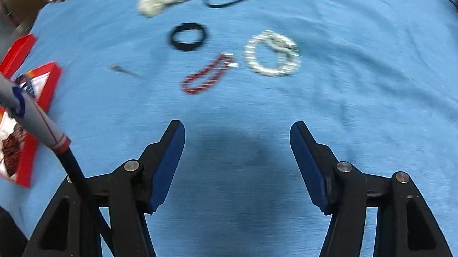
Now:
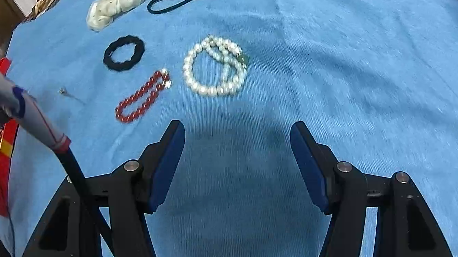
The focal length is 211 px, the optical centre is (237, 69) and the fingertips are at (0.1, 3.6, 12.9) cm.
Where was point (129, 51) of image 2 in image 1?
[194, 35]
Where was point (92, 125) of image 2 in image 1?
[153, 96]
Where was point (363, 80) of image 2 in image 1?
[381, 71]
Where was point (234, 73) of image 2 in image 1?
[290, 60]
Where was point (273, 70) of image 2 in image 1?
[319, 60]
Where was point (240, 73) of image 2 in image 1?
[294, 60]
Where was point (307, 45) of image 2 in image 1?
[343, 44]
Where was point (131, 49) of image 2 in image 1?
[195, 34]
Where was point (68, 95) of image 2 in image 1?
[121, 71]
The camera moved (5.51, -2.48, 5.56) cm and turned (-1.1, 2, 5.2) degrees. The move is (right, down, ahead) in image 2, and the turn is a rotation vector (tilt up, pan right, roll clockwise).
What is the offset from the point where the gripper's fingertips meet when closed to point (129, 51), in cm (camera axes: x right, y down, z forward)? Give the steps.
Match in image 1: (194, 35)
Lens distortion: too large to triangulate
Depth ≈ 24.4 cm
Right of the camera ≈ -13.8 cm
Down from the camera ≈ -2.3 cm
Offset = (right, down, depth) − fingertips = (-13.8, -2.3, 24.4) − (0.1, 3.6, 12.9) = (-13.9, -5.9, 11.5) cm
Between the fingers? no
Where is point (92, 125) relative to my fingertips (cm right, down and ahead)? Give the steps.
Match in image 1: (153, 96)
Lens distortion: too large to triangulate
Depth ≈ 19.4 cm
Right of the camera ≈ -16.7 cm
Down from the camera ≈ 6.5 cm
Offset = (right, down, depth) − fingertips = (-16.7, 6.5, 19.4) − (0.1, 3.6, 12.9) = (-16.8, 2.9, 6.5) cm
Between the fingers? no
